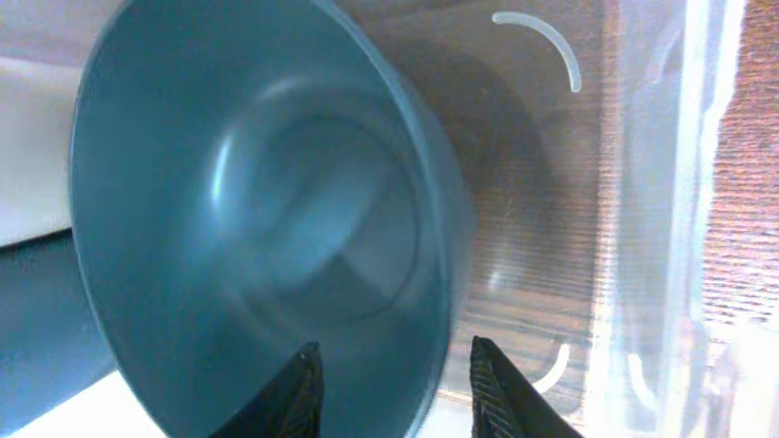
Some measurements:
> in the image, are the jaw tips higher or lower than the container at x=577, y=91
lower
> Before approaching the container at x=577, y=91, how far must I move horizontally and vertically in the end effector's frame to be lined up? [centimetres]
6.3 centimetres right, then 5.5 centimetres up
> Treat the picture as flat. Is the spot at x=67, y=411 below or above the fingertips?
below
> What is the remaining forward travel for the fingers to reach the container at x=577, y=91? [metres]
0.063 metres
